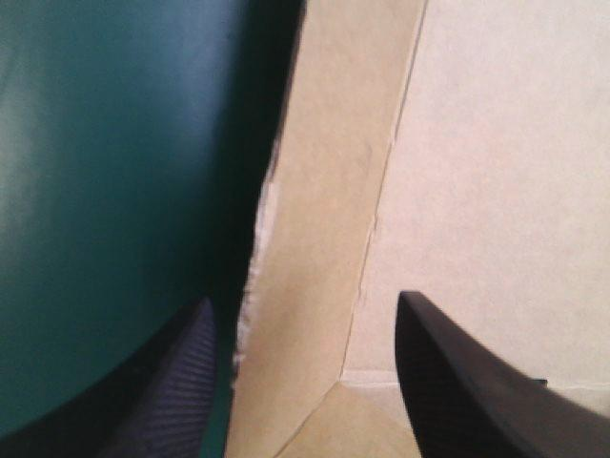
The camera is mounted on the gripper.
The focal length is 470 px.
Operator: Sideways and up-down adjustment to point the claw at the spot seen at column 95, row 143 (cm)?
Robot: 7.7 centimetres to the left and 3.1 centimetres up
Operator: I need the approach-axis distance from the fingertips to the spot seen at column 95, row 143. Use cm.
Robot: Approximately 7.2 centimetres
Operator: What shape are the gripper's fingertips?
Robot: The gripper's fingertips are blunt and rounded, widening away from the tip.
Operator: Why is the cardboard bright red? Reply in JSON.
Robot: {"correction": "The cardboard is not bright red; it is tan."}
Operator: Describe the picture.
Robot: Two dark, blurry gripper fingers reach in from the bottom over the edge of a tan cardboard piece, possibly a box, lying on a dark teal surface.
